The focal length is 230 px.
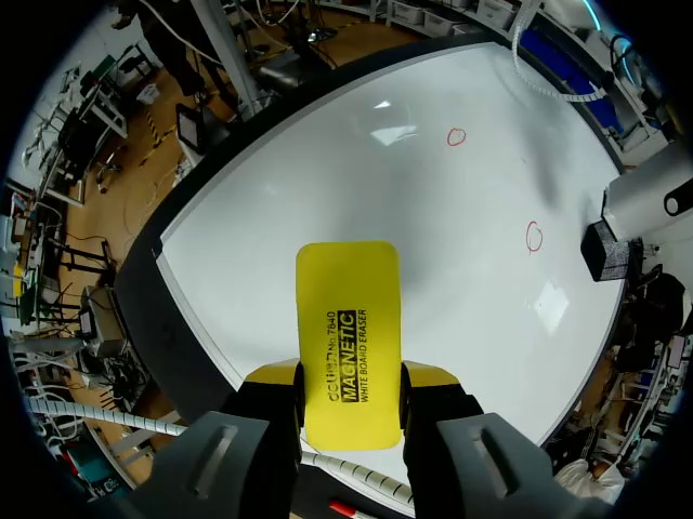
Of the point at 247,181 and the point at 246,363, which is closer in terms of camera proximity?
the point at 246,363

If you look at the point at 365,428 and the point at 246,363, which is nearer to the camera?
the point at 365,428

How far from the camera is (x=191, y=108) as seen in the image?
1.901ft

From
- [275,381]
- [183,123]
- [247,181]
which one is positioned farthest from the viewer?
[183,123]

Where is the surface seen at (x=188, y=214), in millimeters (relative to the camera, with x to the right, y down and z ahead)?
(-197, -60, 219)

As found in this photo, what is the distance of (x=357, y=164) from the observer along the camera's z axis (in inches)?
8.80

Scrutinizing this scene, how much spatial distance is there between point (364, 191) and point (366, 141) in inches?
2.60

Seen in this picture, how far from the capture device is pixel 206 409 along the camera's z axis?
0.191m

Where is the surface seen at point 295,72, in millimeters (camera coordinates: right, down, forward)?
(-271, -911, 773)

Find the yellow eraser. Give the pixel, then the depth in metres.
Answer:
(347, 346), 0.090 metres

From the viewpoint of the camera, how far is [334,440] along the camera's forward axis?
8.2 centimetres

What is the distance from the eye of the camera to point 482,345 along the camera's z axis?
0.646 ft

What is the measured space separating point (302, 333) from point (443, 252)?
167mm

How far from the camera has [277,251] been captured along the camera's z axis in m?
0.212

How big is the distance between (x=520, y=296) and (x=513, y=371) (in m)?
0.087

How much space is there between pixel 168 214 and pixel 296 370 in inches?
11.03

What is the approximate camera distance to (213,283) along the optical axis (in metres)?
0.208

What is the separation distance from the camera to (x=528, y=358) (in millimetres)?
192

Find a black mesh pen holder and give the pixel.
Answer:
(604, 250)
